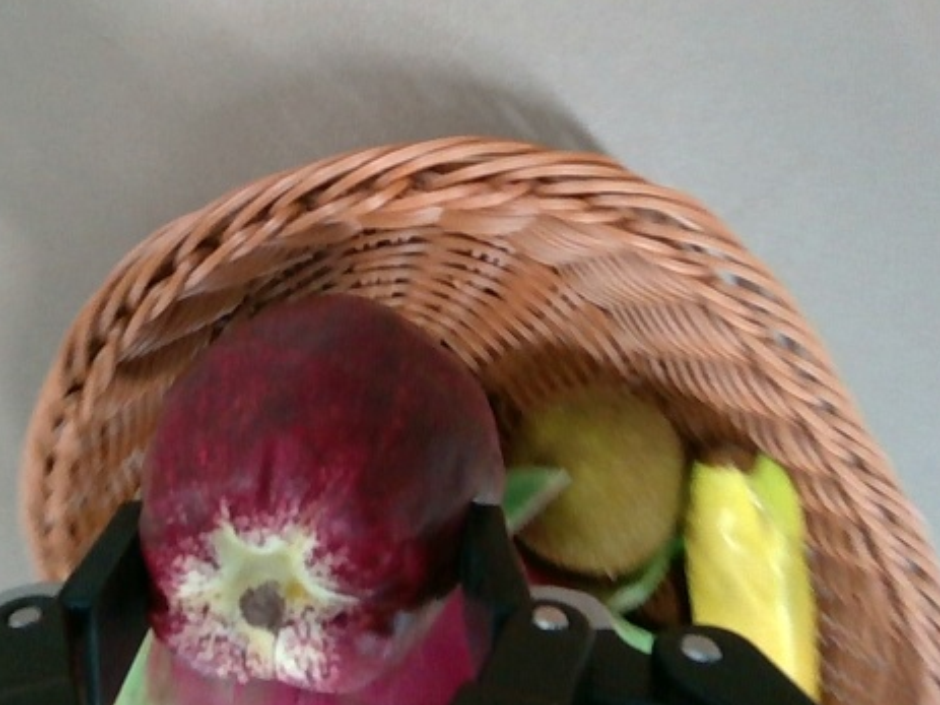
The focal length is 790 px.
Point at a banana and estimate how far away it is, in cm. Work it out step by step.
Pixel: (746, 527)
Edges: (688, 589), (809, 573)
Size in the image = √((809 - 688)² + (589 - 573)²) = 122 px
Real size ≈ 3.7 cm
Distance = focal length × real size / size in the image = 790 × 3.7 / 122 = 24.0 cm
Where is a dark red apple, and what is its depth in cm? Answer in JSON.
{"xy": [321, 452], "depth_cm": 13.2}
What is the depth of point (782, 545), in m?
0.240
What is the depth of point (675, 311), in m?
0.228
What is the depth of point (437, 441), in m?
0.145
